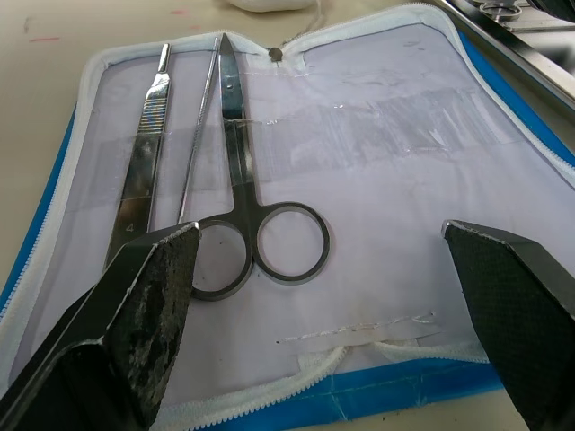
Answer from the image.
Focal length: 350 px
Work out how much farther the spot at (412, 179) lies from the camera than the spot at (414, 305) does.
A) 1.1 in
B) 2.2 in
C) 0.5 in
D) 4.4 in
A) 1.1 in
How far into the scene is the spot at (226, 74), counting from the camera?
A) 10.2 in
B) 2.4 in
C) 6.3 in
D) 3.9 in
C) 6.3 in
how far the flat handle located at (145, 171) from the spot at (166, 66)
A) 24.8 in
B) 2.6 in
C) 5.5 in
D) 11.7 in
B) 2.6 in
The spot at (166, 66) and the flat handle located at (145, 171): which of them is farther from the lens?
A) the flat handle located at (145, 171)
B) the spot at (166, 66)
B) the spot at (166, 66)
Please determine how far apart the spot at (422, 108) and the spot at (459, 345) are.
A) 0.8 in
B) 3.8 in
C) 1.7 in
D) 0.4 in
B) 3.8 in
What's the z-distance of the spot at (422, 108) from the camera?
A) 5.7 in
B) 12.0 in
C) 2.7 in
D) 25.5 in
A) 5.7 in
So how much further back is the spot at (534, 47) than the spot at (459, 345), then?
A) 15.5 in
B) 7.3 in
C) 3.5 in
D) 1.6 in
C) 3.5 in
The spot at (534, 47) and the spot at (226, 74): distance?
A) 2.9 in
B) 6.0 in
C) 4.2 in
B) 6.0 in
